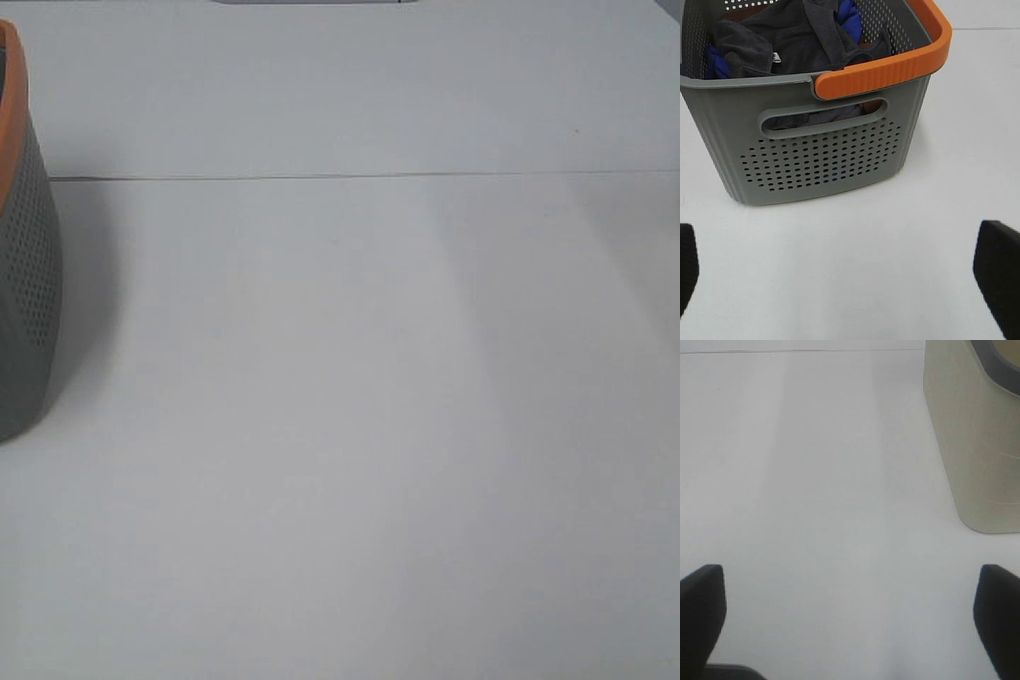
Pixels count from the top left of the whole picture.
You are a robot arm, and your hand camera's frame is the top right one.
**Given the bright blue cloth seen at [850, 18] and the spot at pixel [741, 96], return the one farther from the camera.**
The bright blue cloth seen at [850, 18].

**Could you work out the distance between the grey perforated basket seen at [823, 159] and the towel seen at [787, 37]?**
About 27.1 centimetres.

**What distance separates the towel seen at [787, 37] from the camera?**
About 54.4 centimetres.

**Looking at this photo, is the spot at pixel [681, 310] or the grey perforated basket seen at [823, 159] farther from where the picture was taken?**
The grey perforated basket seen at [823, 159].

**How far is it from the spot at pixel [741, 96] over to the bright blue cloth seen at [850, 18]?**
About 33.5 centimetres.

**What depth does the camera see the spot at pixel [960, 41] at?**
About 67.4 centimetres.

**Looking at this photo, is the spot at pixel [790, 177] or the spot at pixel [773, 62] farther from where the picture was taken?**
The spot at pixel [773, 62].

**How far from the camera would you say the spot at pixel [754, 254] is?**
About 38.5 centimetres.

